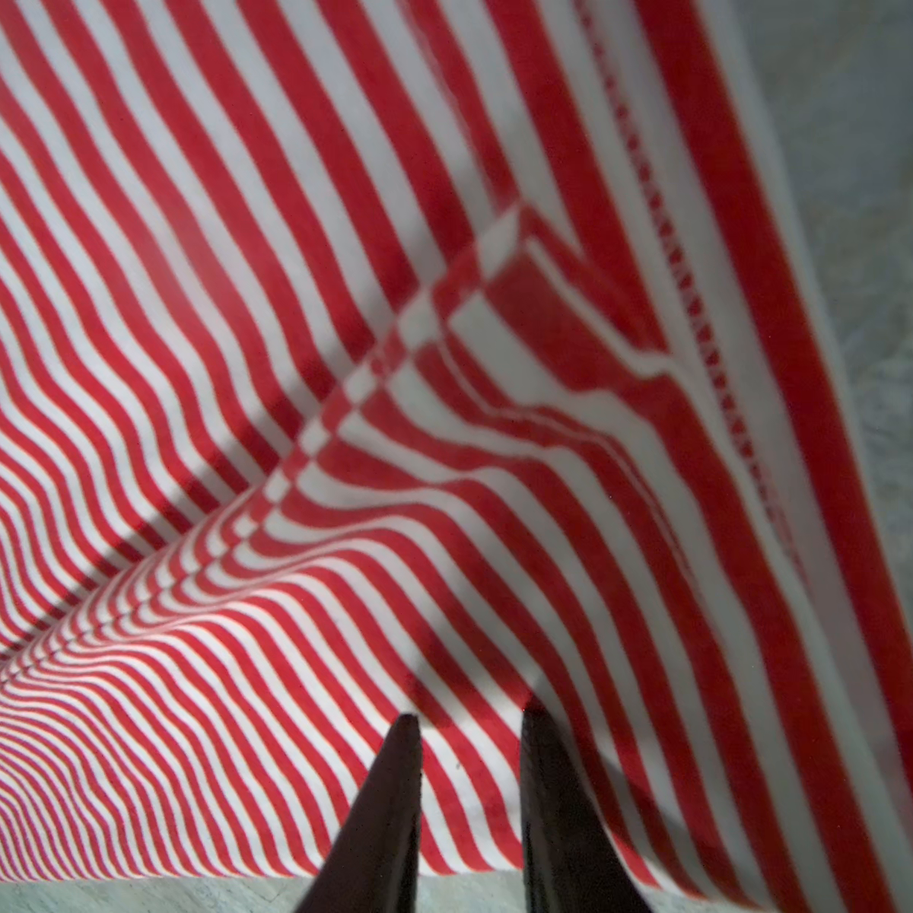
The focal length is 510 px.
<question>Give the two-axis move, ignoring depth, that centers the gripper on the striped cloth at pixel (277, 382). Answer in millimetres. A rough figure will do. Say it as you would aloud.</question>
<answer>Thirty millimetres left / fifty-eight millimetres up.</answer>
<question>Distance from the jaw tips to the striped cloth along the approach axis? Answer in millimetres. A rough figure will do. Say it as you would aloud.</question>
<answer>Twenty-one millimetres.</answer>
